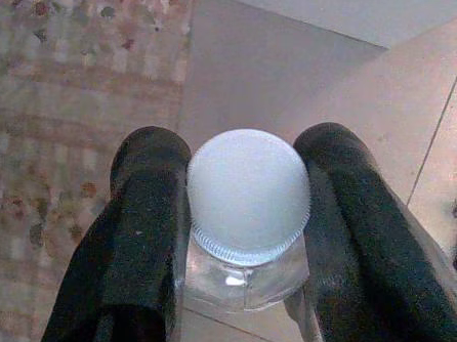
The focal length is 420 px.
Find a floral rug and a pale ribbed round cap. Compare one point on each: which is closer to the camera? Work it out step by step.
Floral rug: pixel (69, 65), depth ≈ 69.0 cm
Pale ribbed round cap: pixel (248, 179), depth ≈ 8.7 cm
Comparison: 8.7 < 69.0
Closer to the camera: pale ribbed round cap
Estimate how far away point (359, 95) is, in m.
0.64
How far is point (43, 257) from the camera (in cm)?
72.4
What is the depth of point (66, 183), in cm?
70.7
